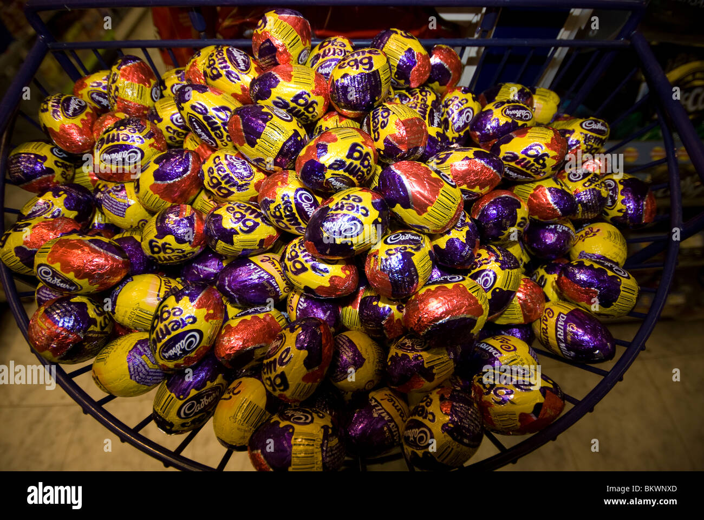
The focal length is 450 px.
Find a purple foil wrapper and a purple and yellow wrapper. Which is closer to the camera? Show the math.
Purple foil wrapper: at (203, 267), depth ≈ 32.0 cm
Purple and yellow wrapper: at (186, 325), depth ≈ 27.2 cm
Depths: 27.2 < 32.0
Closer to the camera: purple and yellow wrapper
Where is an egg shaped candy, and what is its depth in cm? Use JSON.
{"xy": [297, 442], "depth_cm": 25.8}
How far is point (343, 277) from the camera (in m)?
0.275
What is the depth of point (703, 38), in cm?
38.2
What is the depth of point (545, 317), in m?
0.309
